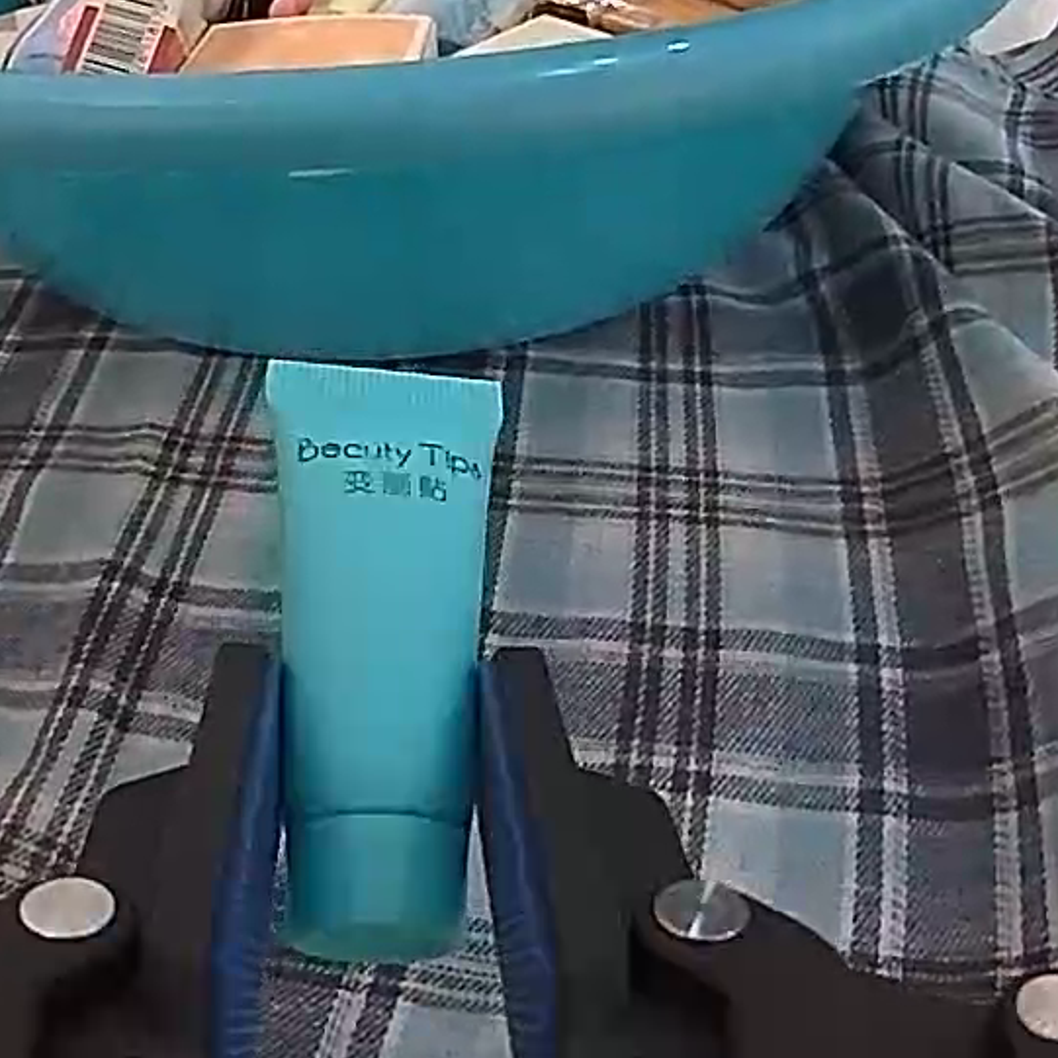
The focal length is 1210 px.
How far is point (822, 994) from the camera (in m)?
0.069
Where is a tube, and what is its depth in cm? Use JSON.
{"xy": [380, 632], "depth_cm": 11.8}
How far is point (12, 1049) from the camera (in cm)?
6.4
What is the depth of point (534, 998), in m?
0.079
